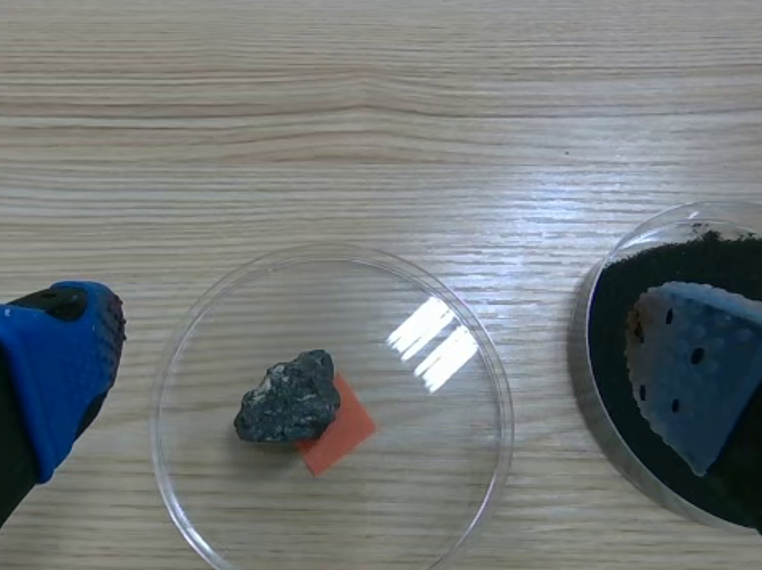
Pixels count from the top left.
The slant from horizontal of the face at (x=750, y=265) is 3°.
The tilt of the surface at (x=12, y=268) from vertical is 90°.
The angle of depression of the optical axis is 68°.
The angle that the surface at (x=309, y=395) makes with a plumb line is 68°.
